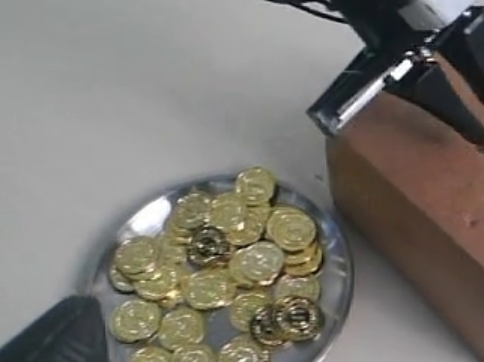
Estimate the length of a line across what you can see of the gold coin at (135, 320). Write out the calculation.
True size ≈ 3.1 cm
Endpoints: (135, 299), (135, 341)
Size in pixels = 341 − 299 = 42 px
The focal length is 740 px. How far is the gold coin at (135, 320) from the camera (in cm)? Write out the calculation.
Distance from the camera = focal length × true size / size in pixels = 740 × 3.1 / 42 = 54.6 cm
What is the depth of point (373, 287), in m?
0.551
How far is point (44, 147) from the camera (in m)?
0.684
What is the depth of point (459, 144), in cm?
49.2
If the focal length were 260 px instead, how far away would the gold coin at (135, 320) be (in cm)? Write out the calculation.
Distance from the camera = focal length × true size / size in pixels = 260 × 3.1 / 42 = 19.2 cm
